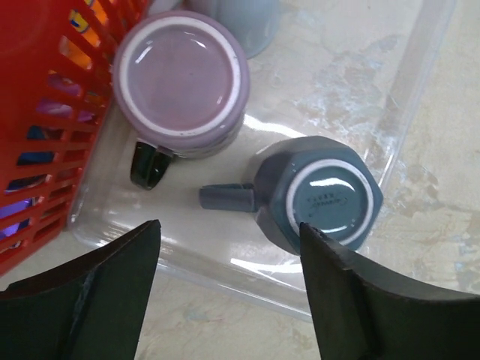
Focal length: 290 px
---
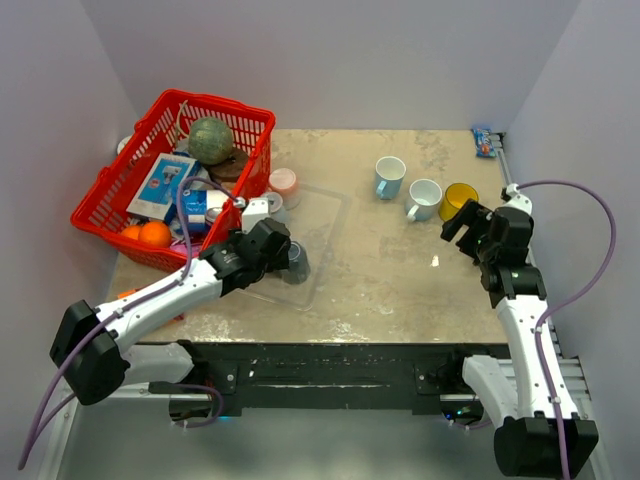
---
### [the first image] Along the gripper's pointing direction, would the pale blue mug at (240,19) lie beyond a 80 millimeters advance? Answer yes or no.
yes

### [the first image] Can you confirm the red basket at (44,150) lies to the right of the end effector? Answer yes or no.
no

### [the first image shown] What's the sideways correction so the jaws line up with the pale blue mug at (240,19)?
6 millimeters right

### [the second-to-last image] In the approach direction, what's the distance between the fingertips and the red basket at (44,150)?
43 millimeters

